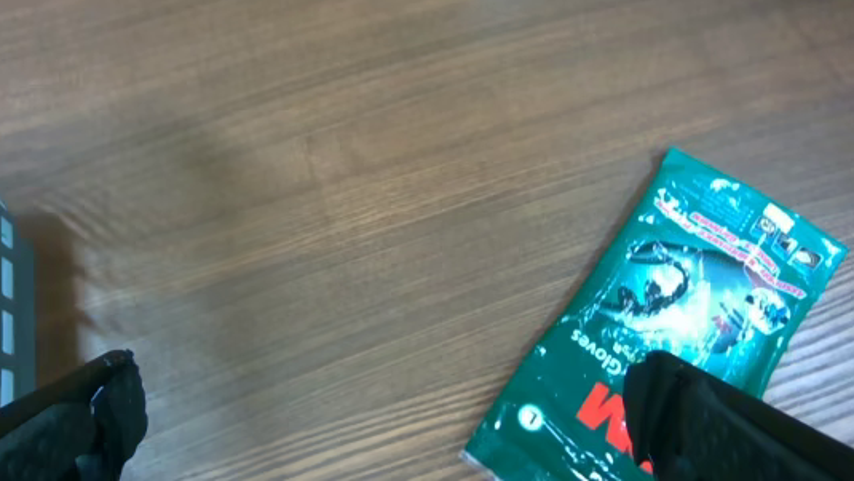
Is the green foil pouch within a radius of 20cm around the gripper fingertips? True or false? false
